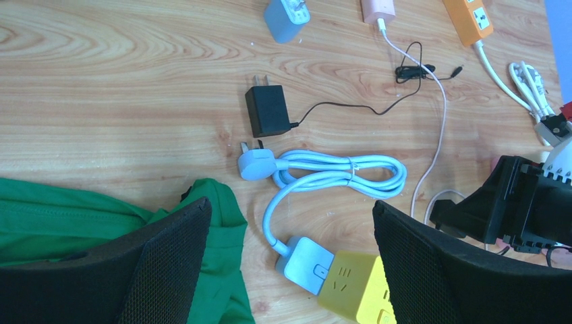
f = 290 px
If the green cloth at (58, 221) were knocked straight sideways toward the farther of the photo's left and right edges, which edge would it head for, left or right?
Right
If a gradient fades the image to black at its bottom edge, which of the black adapter at (270, 124) or the plug at (304, 264) would be dimmed more?
The plug
